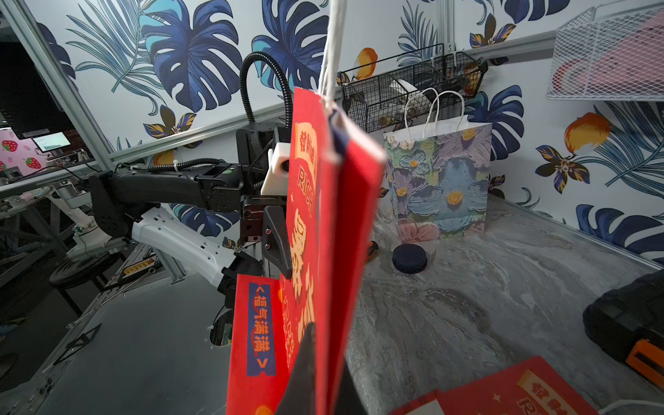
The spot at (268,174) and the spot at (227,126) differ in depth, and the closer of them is the spot at (268,174).
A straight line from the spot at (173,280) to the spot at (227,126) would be 0.499 meters long.
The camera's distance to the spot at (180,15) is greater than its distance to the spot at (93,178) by 0.159 meters.
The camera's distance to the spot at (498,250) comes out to 0.555 meters.
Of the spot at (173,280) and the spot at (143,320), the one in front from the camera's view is the spot at (143,320).
